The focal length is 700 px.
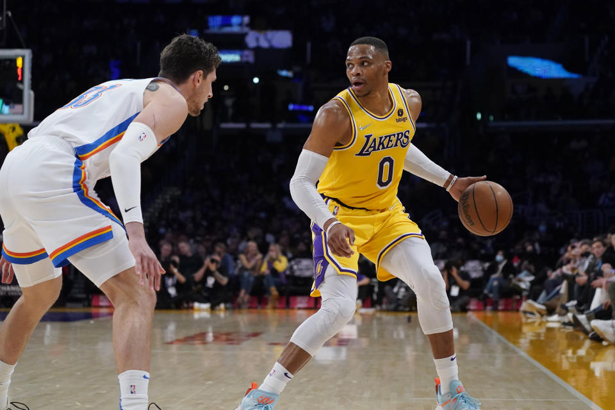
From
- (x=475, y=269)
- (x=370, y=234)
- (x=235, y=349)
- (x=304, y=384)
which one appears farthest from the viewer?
(x=475, y=269)

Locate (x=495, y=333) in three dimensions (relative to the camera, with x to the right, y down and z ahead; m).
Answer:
(2.36, 1.61, 8.74)

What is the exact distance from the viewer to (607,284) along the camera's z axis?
305 inches

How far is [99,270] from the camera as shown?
2844 mm

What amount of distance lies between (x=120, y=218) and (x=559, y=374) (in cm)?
1601

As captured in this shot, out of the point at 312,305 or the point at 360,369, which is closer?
the point at 360,369

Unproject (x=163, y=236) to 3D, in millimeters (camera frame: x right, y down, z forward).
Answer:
(-3535, 779, 17125)

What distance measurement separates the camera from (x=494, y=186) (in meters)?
4.11

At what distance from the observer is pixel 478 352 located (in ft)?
22.3

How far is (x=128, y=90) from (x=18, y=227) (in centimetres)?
77

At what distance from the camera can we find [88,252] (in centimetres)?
285

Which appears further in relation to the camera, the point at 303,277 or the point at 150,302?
the point at 303,277

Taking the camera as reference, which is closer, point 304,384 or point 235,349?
point 304,384

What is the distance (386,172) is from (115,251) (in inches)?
67.4

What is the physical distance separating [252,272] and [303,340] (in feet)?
33.4

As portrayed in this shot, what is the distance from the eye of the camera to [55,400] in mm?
4176

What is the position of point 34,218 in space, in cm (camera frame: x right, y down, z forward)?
(-114, 5, 290)

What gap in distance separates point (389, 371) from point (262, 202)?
47.6ft

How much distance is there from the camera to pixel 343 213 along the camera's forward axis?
4.00m

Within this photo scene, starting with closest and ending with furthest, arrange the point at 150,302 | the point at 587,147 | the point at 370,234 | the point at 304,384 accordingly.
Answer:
the point at 150,302 → the point at 370,234 → the point at 304,384 → the point at 587,147

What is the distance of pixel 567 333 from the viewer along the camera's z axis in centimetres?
880

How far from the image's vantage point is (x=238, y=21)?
22.3m

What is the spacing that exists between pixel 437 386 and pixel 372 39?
1.99m
